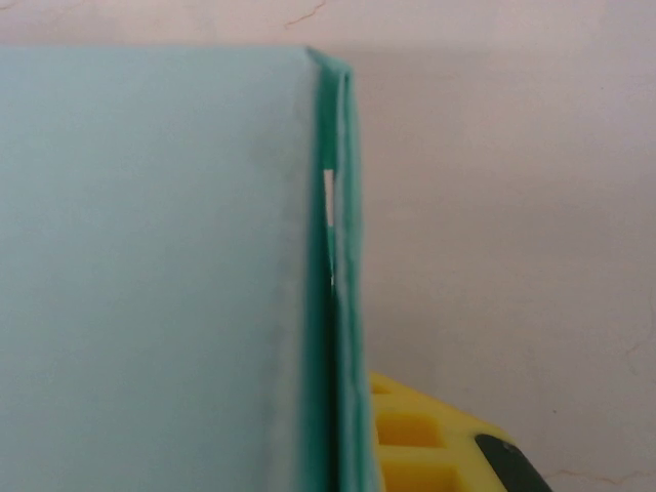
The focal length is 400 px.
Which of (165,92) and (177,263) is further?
(165,92)

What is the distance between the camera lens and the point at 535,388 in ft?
0.376

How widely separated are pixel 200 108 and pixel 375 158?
0.232ft

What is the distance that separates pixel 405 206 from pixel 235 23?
0.101 m

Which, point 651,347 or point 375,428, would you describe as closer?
point 375,428

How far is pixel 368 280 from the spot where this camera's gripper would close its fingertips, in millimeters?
43

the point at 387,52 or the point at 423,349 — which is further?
the point at 387,52

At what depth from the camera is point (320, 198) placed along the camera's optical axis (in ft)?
0.460

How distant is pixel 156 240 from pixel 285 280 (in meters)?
0.048

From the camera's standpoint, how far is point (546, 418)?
0.112 m

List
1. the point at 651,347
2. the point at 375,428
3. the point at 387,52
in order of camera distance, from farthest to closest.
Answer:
1. the point at 387,52
2. the point at 651,347
3. the point at 375,428

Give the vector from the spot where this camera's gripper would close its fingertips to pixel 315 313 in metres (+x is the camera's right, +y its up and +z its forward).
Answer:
(-0.005, 0.013, 0.033)

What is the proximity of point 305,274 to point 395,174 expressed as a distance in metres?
0.045

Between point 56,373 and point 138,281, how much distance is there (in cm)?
3.6

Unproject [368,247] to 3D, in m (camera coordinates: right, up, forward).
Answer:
(0.014, 0.000, 0.131)

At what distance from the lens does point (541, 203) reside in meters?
0.126

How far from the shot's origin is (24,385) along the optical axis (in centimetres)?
12.2

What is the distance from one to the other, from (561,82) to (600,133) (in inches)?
0.86

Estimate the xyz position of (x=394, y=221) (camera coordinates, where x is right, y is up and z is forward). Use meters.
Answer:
(0.022, 0.008, 0.132)

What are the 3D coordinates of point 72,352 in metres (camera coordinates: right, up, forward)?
(-0.080, -0.034, 0.127)

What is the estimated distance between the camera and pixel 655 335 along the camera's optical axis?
113 millimetres

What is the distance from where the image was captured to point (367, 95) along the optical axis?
0.471 feet

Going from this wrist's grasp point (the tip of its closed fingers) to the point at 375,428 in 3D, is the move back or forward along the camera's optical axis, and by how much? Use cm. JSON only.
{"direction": "back", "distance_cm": 2.3}

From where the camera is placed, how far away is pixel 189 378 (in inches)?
4.65

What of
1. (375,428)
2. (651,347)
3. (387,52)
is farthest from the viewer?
(387,52)

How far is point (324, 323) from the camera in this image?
126 millimetres

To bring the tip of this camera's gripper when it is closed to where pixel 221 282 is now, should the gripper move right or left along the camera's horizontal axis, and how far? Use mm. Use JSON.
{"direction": "left", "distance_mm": 35}
